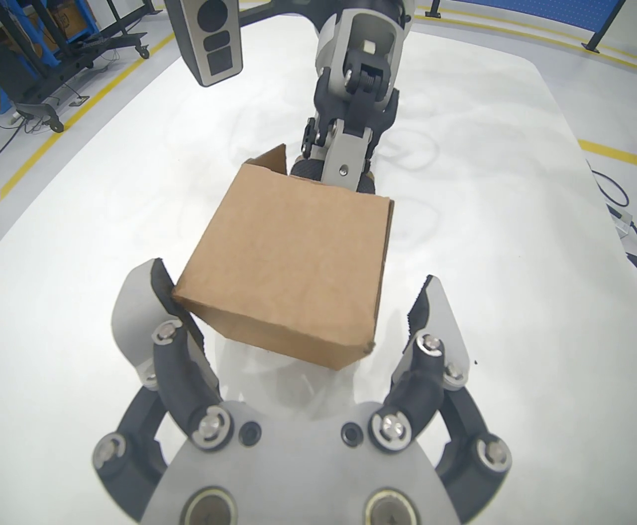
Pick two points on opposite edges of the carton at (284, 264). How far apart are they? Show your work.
True size ~ 8.3 cm
Edges: (198, 243), (380, 288)
Apparent size = sqrt((380 - 198)**2 + (288 - 243)**2) = 187 px
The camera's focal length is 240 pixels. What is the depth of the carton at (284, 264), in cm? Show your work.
Distance = focal length * true size / apparent size = 240 * 8.3 / 187 = 10.7 cm
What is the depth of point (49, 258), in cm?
19.6
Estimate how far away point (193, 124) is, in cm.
28.1
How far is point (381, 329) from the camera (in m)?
0.169
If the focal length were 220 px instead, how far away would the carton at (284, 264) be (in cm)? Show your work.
Distance = focal length * true size / apparent size = 220 * 8.3 / 187 = 9.8 cm
